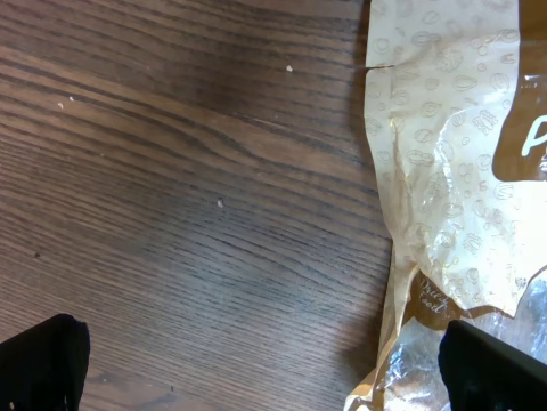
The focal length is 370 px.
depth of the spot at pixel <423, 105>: 12 cm
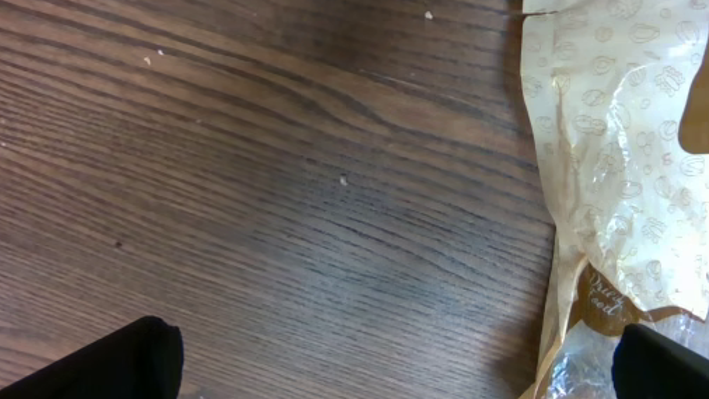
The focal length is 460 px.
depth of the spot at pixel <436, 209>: 16 cm
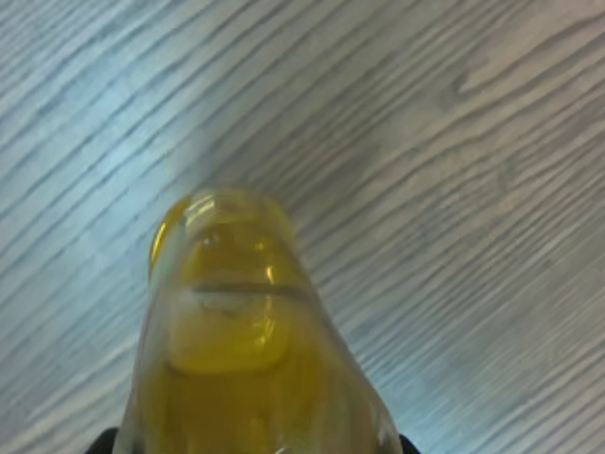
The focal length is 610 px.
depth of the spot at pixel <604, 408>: 35 cm
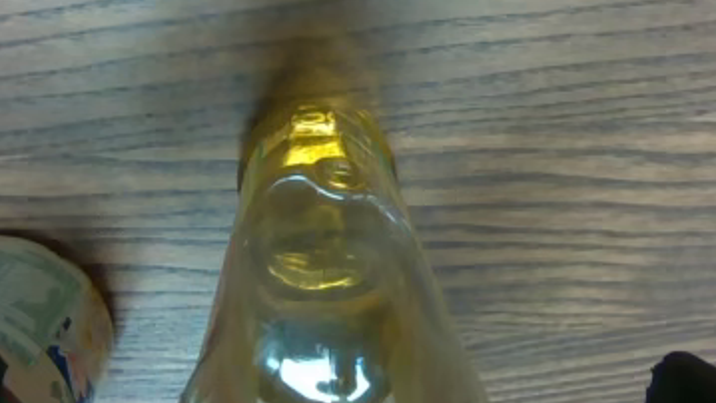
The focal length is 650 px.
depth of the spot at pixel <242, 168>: 19 cm
